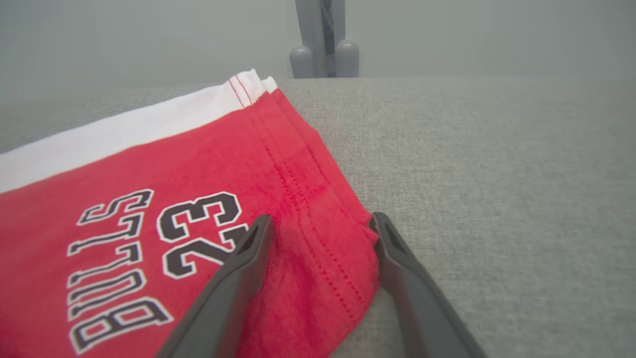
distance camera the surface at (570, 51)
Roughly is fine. Approximately 0.33m
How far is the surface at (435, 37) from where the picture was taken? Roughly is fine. Approximately 0.36m
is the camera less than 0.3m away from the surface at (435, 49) Nope
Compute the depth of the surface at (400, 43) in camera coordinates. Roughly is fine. Approximately 0.38m
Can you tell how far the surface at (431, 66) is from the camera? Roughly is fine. Approximately 0.40m
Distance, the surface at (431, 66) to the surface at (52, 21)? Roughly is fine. Approximately 0.68m
